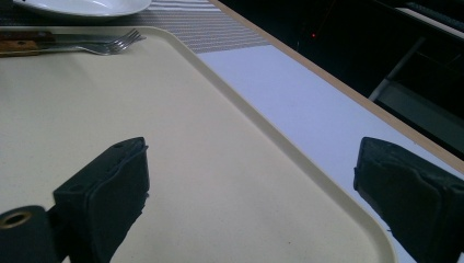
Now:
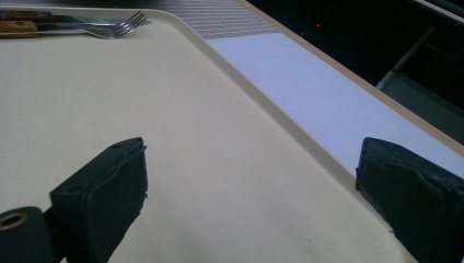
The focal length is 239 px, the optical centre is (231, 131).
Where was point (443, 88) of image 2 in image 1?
[437, 95]
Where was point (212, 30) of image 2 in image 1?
[204, 44]
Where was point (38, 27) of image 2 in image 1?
[39, 46]
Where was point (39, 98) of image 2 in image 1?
[38, 112]
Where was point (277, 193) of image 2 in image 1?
[260, 199]
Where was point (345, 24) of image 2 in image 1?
[339, 34]
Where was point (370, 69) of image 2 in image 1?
[365, 77]
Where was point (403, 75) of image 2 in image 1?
[397, 82]
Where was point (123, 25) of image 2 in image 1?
[118, 42]
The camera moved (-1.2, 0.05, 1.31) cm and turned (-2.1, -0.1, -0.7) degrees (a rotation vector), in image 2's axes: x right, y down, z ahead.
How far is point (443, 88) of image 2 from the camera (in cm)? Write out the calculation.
In image 1: (437, 95)
Lens distortion: small
Without the rotation = (437, 95) rotated by (2.1, 0.1, 0.7) degrees = (439, 88)
Parallax in x = 439 - 443 = -4 px, too small to triangulate
Estimated depth ~ 133.3 cm
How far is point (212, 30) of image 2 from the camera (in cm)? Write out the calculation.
In image 1: (204, 44)
Lens distortion: small
Without the rotation = (204, 44) rotated by (2.1, 0.1, 0.7) degrees = (205, 34)
Parallax in x = 205 - 212 = -7 px, too small to triangulate
Estimated depth ~ 36.0 cm
